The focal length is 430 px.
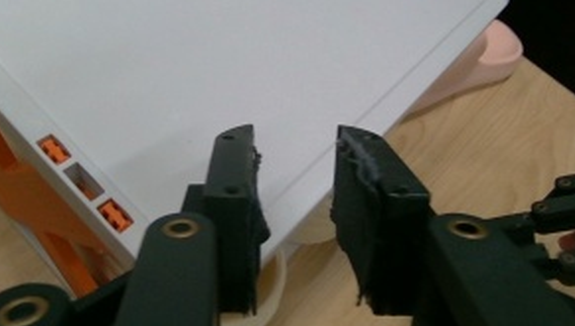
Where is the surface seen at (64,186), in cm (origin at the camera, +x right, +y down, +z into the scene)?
(-6.1, 0.6, 11.2)

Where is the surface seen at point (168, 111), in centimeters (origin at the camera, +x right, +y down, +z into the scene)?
(-4.0, -1.7, 14.0)

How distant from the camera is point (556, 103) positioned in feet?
1.661

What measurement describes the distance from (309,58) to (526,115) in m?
0.392

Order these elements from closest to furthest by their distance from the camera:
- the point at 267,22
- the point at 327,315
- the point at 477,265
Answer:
the point at 477,265, the point at 267,22, the point at 327,315

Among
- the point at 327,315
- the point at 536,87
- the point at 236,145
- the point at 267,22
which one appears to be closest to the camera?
the point at 236,145

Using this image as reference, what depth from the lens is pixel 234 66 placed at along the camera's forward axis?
0.159 metres

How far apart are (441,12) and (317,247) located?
0.178 metres

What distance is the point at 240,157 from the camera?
3.51 inches

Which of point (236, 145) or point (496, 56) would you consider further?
point (496, 56)

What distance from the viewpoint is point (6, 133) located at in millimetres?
122

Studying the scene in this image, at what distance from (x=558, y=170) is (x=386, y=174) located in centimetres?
43.3

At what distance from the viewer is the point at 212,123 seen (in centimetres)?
14.4

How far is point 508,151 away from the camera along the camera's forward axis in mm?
437

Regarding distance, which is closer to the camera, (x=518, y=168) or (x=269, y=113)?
(x=269, y=113)

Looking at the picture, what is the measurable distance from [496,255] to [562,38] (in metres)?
0.894

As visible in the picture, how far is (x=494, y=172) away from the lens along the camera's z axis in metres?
0.413

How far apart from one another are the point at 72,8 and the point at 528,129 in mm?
456

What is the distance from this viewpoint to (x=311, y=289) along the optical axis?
297mm

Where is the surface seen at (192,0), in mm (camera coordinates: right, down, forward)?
(-39, -66, 170)

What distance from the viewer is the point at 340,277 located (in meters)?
0.309

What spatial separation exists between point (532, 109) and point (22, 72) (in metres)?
0.501

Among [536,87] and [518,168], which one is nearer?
[518,168]
